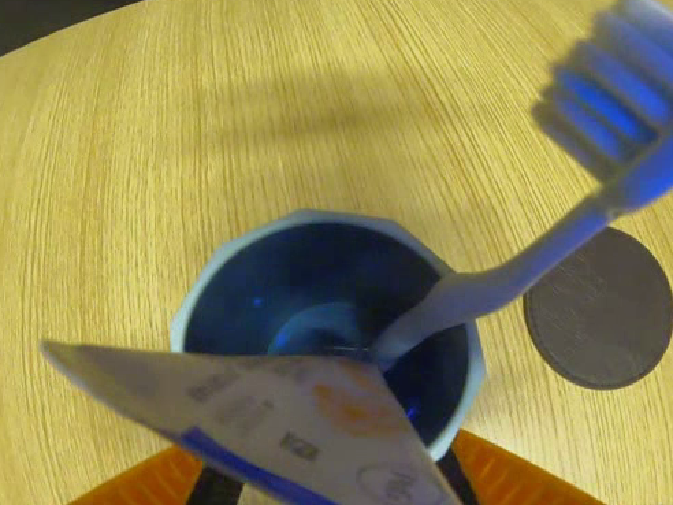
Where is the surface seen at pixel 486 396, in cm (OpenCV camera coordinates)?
(7.6, 8.2, 20.1)

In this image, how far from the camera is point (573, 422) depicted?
192mm

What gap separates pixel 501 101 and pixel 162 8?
0.994 ft

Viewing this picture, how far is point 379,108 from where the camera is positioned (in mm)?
265

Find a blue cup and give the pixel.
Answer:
(238, 303)

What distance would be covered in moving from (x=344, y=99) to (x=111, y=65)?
200 mm

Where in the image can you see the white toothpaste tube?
[294, 431]

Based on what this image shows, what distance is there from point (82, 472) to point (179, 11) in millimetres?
400

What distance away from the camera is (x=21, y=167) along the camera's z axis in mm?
260

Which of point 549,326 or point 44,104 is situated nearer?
point 549,326

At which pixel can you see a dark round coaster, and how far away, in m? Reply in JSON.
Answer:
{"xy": [597, 307], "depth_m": 0.210}

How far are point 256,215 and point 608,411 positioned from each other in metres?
0.234

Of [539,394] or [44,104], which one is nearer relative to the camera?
[539,394]

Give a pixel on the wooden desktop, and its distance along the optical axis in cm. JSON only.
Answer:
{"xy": [33, 212], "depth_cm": 24.5}

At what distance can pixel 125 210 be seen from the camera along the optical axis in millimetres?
242

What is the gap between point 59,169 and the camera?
0.841 ft

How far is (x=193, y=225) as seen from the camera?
0.779 ft

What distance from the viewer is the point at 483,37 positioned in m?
0.288

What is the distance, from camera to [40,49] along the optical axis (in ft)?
1.029

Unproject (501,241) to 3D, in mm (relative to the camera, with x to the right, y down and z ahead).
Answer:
(93, -7, 234)
